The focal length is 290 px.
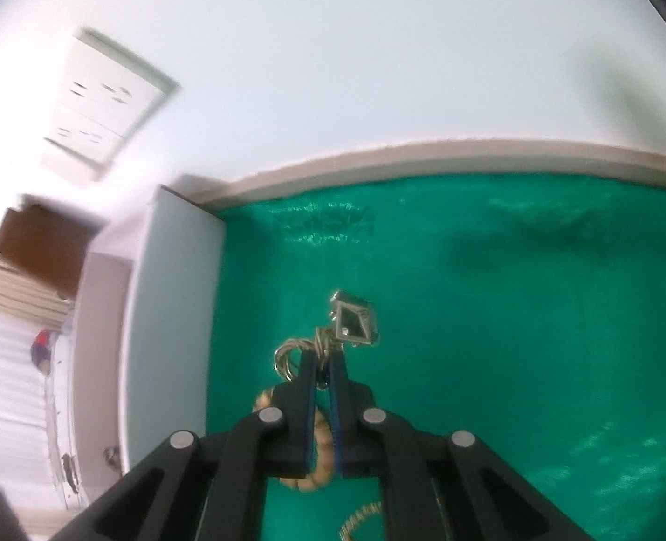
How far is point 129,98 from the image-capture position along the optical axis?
14.0 centimetres

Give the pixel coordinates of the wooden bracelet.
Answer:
(320, 434)

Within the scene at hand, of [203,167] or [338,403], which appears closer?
[338,403]

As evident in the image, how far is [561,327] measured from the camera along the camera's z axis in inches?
5.55

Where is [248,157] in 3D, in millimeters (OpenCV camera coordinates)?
(-72, -98, 226)

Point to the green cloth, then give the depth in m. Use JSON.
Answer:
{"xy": [511, 332], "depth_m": 0.158}

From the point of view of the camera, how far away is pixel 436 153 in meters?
0.174

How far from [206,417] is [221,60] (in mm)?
313

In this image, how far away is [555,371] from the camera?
0.445 ft

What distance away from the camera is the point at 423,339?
186 millimetres

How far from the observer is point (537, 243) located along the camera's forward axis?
15.8 cm

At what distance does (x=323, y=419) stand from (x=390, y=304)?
98 millimetres

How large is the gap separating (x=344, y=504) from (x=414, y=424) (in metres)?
0.091

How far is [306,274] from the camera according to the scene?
9.68 inches

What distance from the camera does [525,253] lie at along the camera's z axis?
0.535ft

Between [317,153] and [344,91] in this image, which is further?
[317,153]

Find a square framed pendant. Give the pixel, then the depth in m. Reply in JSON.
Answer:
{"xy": [355, 324], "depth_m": 0.133}

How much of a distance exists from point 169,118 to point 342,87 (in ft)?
0.448

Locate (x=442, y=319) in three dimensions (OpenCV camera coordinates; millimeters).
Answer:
(75, 33, 184)

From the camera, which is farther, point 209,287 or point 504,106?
point 209,287
